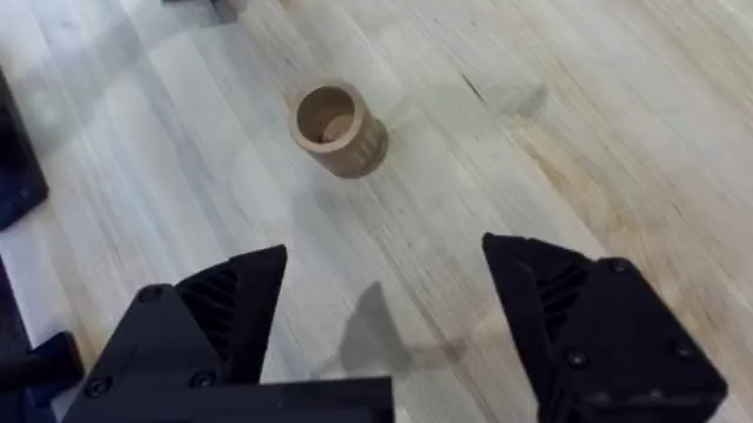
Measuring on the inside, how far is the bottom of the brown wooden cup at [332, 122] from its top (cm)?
4.7
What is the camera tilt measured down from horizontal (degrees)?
73
